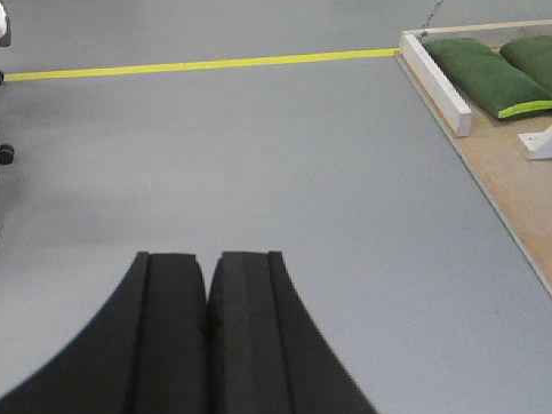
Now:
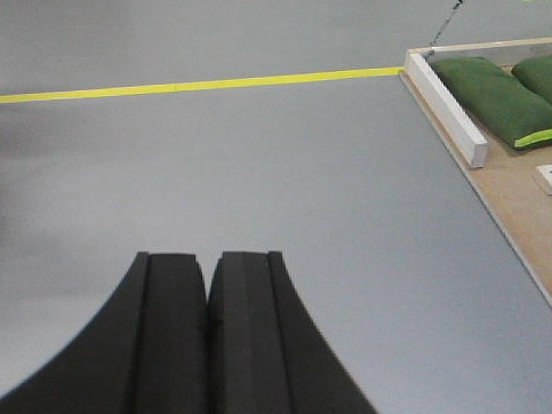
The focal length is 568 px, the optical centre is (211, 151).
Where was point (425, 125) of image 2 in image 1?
[417, 100]
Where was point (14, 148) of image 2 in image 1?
[34, 119]
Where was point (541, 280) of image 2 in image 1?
[515, 231]
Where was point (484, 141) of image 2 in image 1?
[469, 111]
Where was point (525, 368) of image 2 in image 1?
[497, 304]
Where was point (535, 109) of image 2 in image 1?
[518, 83]
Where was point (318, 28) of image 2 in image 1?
[320, 13]
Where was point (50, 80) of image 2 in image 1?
[67, 60]
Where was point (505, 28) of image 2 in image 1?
[498, 14]
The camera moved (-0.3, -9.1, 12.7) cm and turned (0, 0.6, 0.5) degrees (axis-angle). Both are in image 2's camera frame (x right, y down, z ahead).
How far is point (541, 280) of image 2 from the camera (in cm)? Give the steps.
Same point in image 1: (515, 231)
Lens distortion: small
With the camera's turn undone = (515, 231) rotated by (0, -0.6, -0.5) degrees = (508, 228)
Disparity in y = 228 - 280 = -52 px
Pixels from centre = 228 - 151 = 77 px
Depth = (focal length * move down - pixels from centre * move ahead) / disparity = (568 * (-9.1) - 77 * 12.7) / (-52) = (-5168.8 - 977.9) / (-52) = -6146.7 / (-52) = 118.2 cm
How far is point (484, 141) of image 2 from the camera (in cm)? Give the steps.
Same point in image 1: (469, 111)
Lens distortion: small
With the camera's turn undone = (469, 111) rotated by (0, -0.6, -0.5) degrees = (462, 109)
Disparity in y = 109 - 141 = -32 px
Pixels from centre = 109 - 151 = -42 px
Depth = (focal length * move down - pixels from centre * move ahead) / disparity = (568 * (-9.1) - (-42) * 12.7) / (-32) = (-5168.8 - (-533.4)) / (-32) = -4635.4 / (-32) = 144.9 cm
